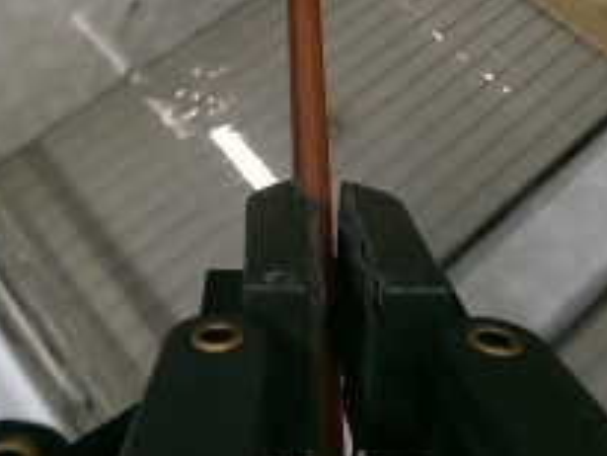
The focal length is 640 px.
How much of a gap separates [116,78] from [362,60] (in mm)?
103

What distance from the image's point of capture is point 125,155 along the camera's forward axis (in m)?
0.247

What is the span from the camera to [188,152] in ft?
0.816

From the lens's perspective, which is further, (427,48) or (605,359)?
(427,48)

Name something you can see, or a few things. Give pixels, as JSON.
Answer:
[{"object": "brown chopstick", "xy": [306, 54]}]

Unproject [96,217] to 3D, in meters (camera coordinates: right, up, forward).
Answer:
(-0.078, 0.004, 0.237)

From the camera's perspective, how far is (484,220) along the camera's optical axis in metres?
0.242

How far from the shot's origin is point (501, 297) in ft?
0.756

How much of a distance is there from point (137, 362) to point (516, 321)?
13.0 centimetres

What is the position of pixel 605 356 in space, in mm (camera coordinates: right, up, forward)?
(100, -42, 224)

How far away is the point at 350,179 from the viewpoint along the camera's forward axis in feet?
0.811

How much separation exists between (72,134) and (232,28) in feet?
0.270

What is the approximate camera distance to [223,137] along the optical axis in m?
0.251

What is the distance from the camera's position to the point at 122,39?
0.244 meters

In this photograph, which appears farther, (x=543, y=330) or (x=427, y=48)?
(x=427, y=48)

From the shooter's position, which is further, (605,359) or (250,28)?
(250,28)

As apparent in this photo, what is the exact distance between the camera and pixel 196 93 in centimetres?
25.9

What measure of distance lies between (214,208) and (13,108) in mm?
84
